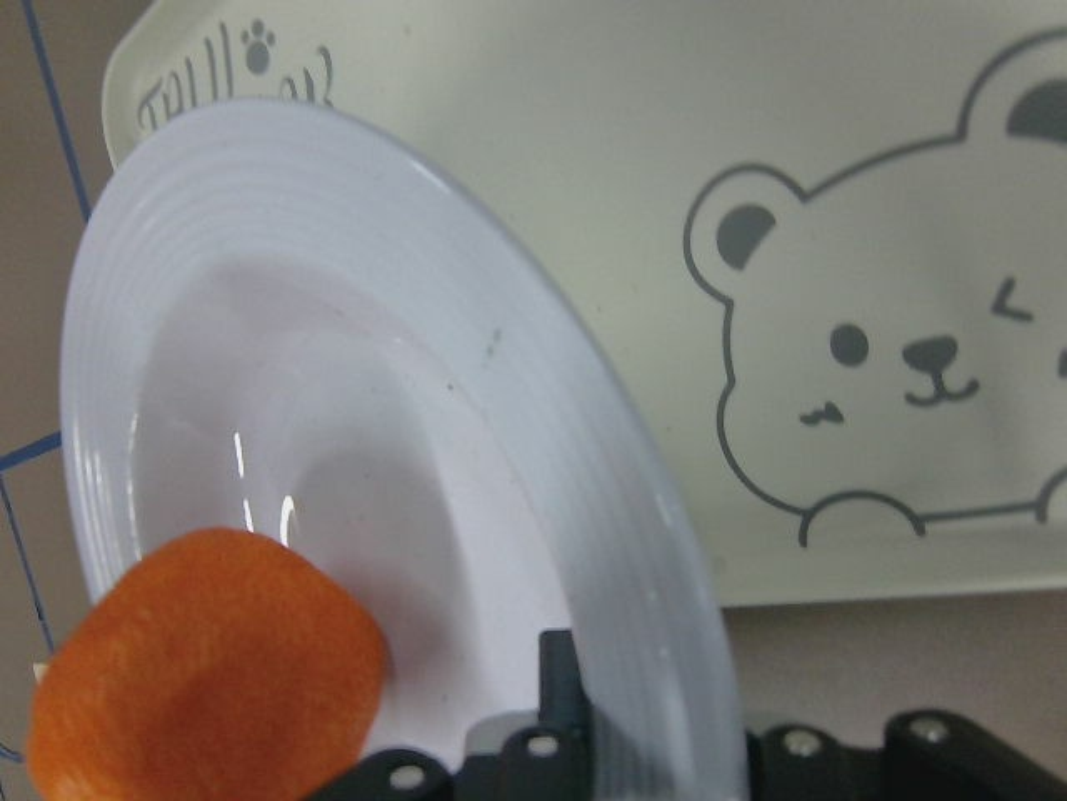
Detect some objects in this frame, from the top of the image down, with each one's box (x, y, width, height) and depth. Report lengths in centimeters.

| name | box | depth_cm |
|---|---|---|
| white bear tray | [103, 0, 964, 604] | 18.9 |
| orange plush toy | [27, 529, 360, 272] | 17.3 |

